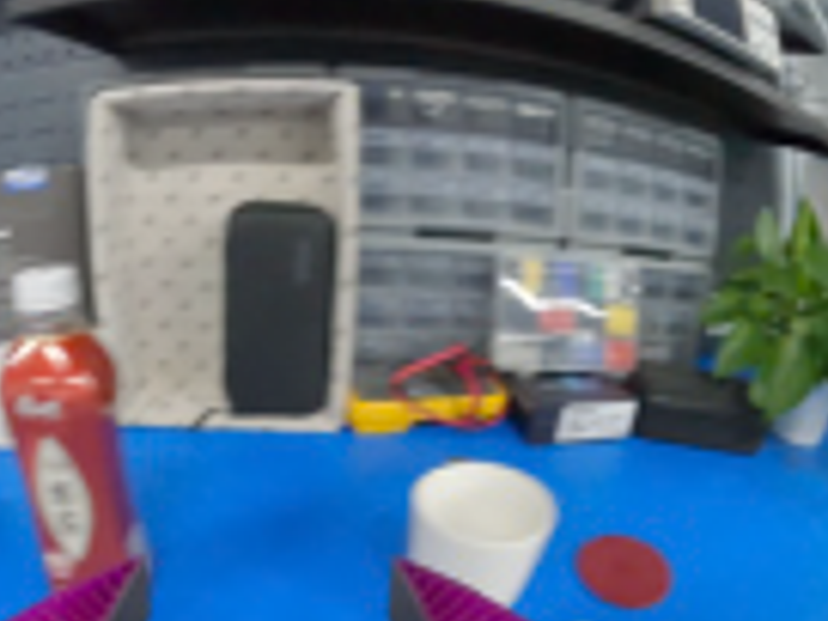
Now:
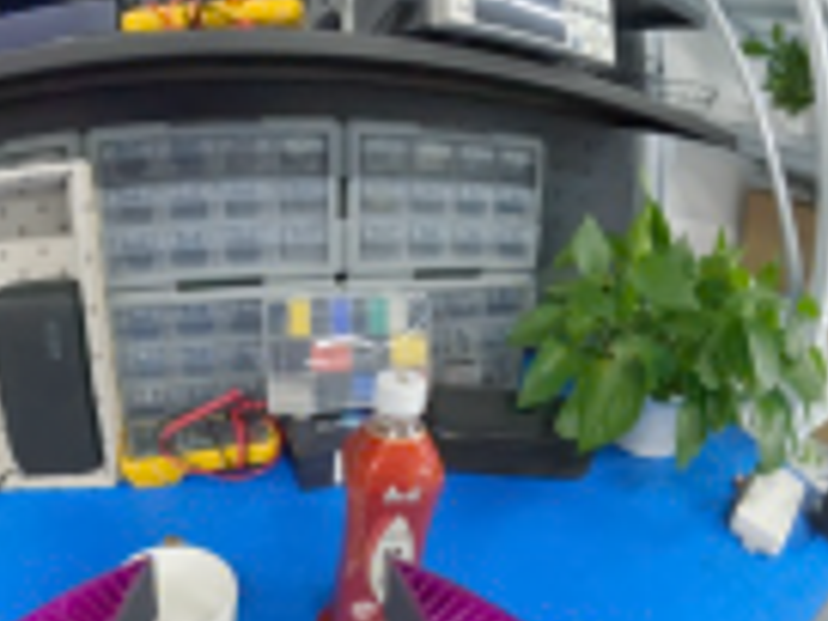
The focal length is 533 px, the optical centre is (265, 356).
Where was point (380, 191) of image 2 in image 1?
[597, 166]
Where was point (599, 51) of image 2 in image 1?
[770, 59]
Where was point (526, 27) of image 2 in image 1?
[722, 29]
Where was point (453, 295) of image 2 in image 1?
[650, 274]
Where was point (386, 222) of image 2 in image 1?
[600, 196]
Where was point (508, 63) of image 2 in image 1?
[710, 58]
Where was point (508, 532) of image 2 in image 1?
[711, 494]
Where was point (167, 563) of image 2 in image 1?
[464, 480]
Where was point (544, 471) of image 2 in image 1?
[729, 446]
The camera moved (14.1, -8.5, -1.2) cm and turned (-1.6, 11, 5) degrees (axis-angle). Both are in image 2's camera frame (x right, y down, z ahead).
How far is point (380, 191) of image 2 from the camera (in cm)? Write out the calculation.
Match in image 1: (597, 166)
Lens distortion: too large to triangulate
Estimated depth ≈ 59.1 cm
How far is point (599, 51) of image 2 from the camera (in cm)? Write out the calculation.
Match in image 1: (770, 59)
Lens distortion: too large to triangulate
Estimated depth ≈ 38.8 cm
